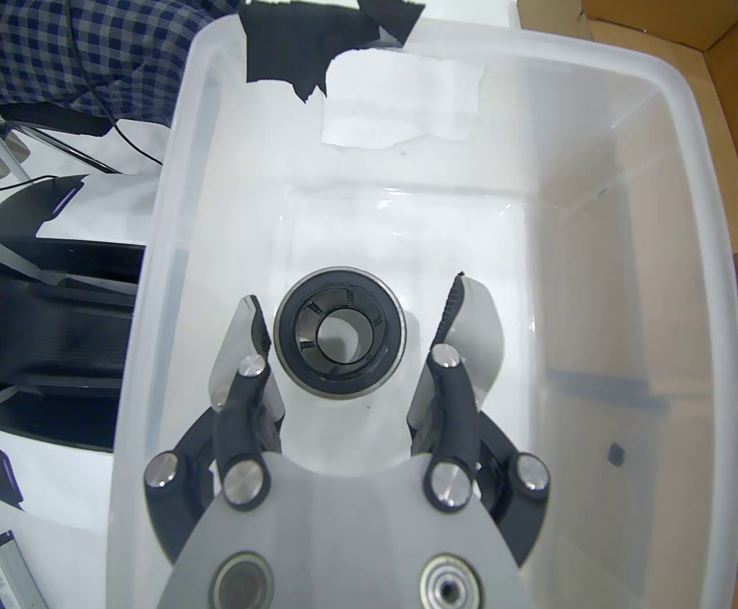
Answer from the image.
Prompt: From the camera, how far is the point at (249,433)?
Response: 0.068 m

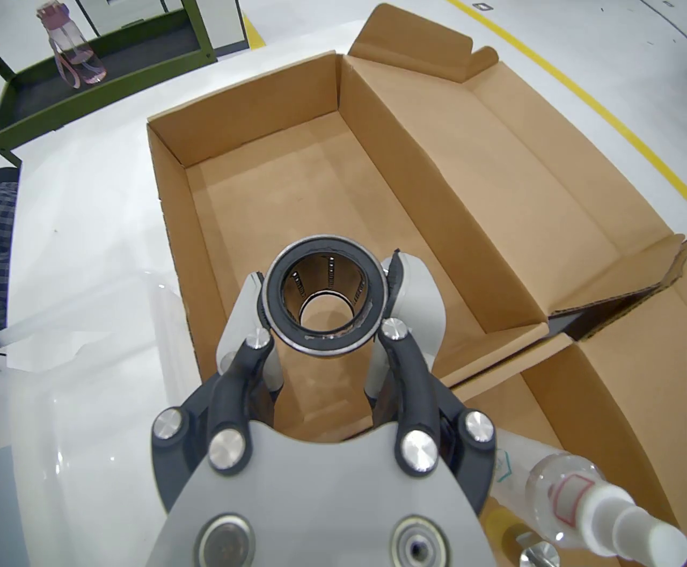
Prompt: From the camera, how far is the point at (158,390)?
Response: 0.221 m

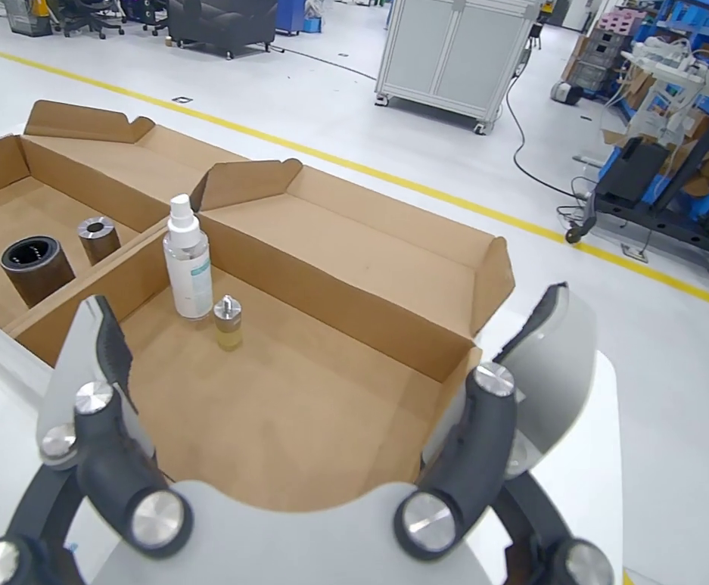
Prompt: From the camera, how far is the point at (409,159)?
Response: 2.202 m

